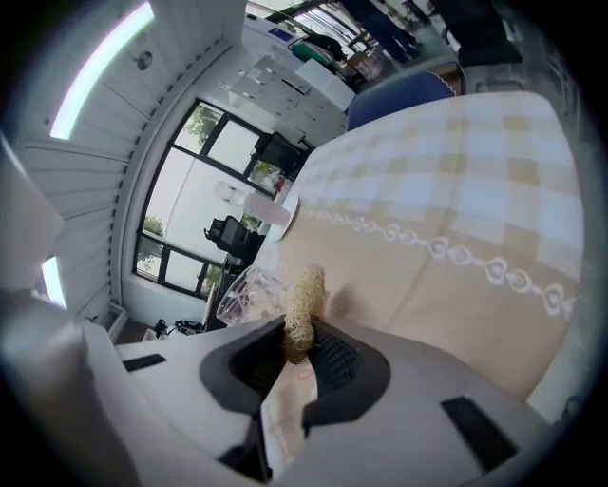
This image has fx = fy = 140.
Who's farther from the camera here, the straw-coloured loofah scrubber at (x=307, y=301) or pixel (x=218, y=145)? Use a full sentence.

Ranking the straw-coloured loofah scrubber at (x=307, y=301) and pixel (x=218, y=145) by depth, the farther comes out as pixel (x=218, y=145).

Depth of pixel (x=245, y=118) from the viewer, in m? Use a full sentence.

Measured from the camera, pixel (x=245, y=118) is 1.746 m away.

What's the range from the camera to pixel (x=410, y=224), in m? Use a full sentence.

The range from the camera to pixel (x=410, y=224) is 0.119 m.

please estimate depth for pixel (x=294, y=323)
(Unit: m) Use a full sentence.

The range from the camera to pixel (x=294, y=323) is 0.092 m.

